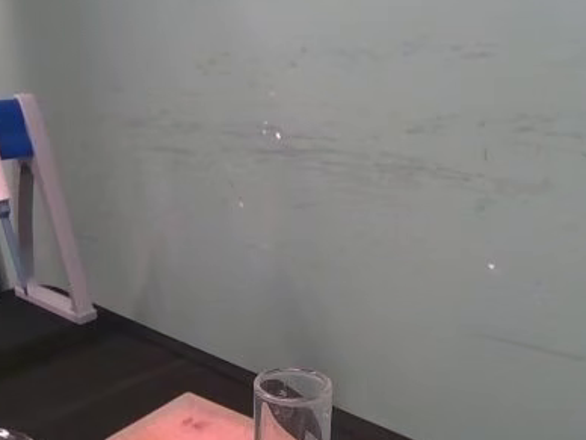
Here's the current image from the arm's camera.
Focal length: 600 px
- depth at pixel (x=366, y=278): 0.823 m
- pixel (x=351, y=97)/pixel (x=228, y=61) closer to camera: pixel (x=351, y=97)
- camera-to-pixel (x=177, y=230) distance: 1.076 m
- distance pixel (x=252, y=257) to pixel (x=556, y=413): 0.486 m
